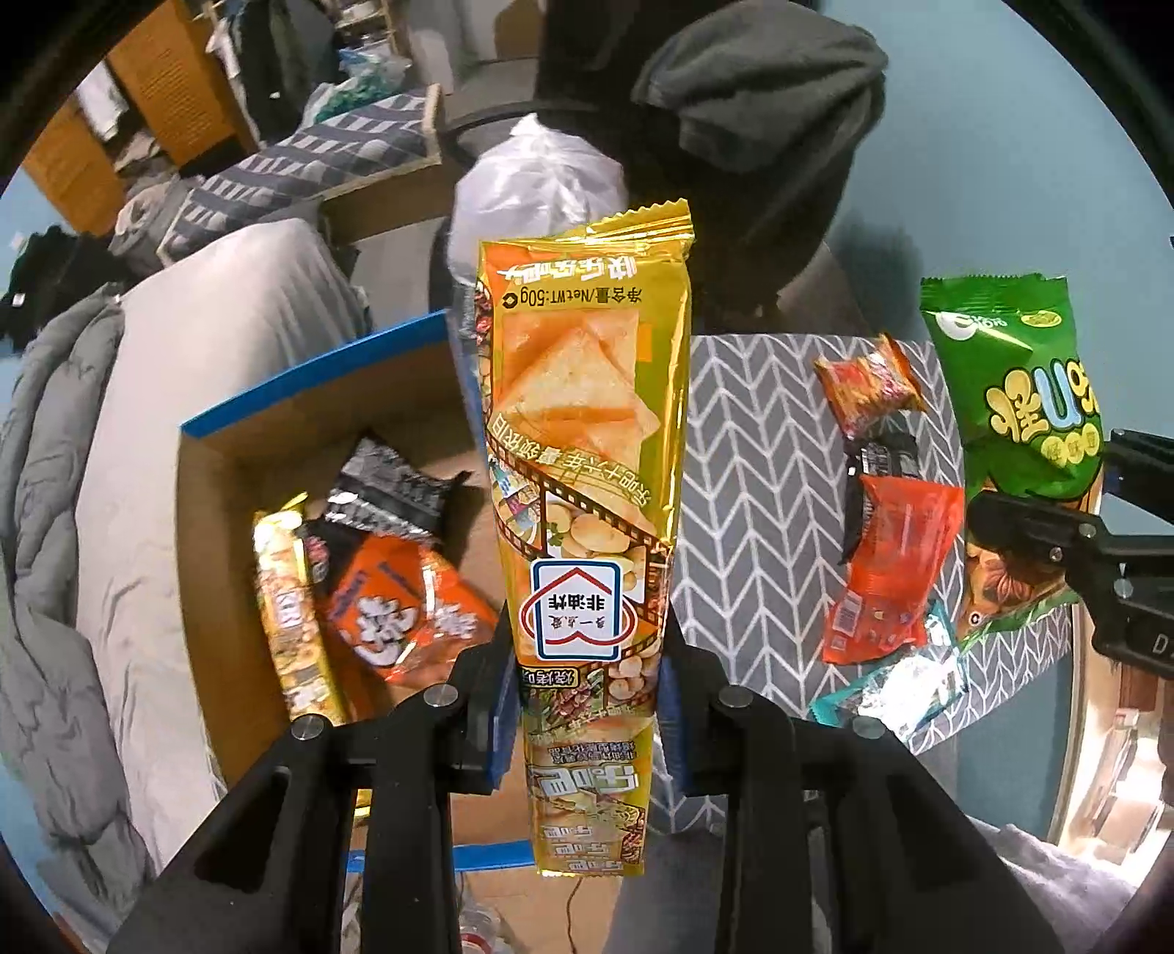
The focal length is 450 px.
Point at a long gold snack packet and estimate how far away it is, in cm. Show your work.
Location: (588, 470)
Endpoints: (499, 533), (675, 540)
Span in the image = √((675 − 499)² + (540 − 533)²) = 176 px
Real span ≈ 3.5 cm
Distance = focal length × real span / span in the image = 450 × 3.5 / 176 = 8.9 cm
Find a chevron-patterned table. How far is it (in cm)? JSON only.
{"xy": [756, 470], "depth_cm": 32.8}
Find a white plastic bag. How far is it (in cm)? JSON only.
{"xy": [536, 191], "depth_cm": 48.7}
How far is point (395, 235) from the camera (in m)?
1.272
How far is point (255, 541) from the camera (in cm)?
24.5
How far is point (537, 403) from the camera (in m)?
0.080
